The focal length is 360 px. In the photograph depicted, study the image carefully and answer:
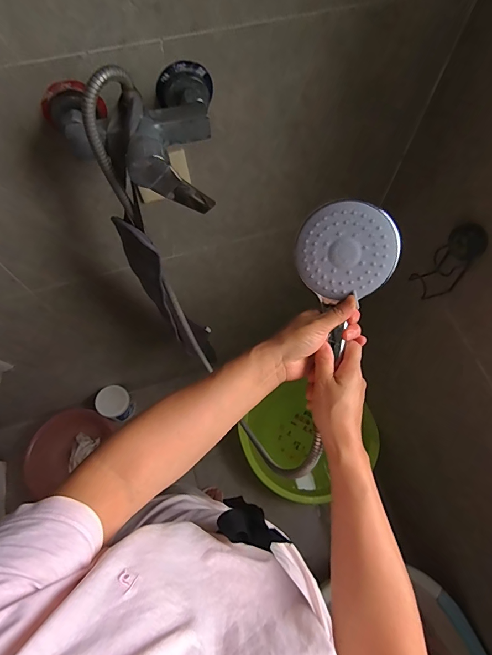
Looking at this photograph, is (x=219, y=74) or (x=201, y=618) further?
(x=219, y=74)

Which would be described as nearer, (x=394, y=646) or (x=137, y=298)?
(x=394, y=646)

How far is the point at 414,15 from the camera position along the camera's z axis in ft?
1.589

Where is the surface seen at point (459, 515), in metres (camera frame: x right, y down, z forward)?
(0.544, 0.481, 0.911)

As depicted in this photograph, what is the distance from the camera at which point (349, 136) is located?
2.133 feet

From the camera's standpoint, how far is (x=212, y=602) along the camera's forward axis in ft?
0.985

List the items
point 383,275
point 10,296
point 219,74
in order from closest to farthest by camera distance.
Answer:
1. point 383,275
2. point 219,74
3. point 10,296

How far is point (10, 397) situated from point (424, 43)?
1272 millimetres

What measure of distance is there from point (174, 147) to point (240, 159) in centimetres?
11.7

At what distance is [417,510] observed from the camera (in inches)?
43.35

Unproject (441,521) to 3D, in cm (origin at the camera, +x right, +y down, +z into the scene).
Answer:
(54.7, 54.1, 99.5)

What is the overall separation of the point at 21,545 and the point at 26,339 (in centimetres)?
76.2

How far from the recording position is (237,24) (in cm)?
43.6

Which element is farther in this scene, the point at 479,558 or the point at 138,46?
the point at 479,558

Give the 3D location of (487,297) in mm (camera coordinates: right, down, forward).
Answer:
(416, -52, 614)

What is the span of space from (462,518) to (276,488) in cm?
54.0

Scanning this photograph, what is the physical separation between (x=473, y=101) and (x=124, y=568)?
2.401ft

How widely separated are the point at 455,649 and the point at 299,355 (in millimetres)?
1206

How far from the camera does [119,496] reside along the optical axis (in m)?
0.315

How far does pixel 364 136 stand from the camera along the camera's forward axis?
0.662 meters

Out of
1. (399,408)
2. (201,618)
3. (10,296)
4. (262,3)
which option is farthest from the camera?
(399,408)

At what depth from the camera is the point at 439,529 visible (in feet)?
3.338

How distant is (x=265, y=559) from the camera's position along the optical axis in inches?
14.66
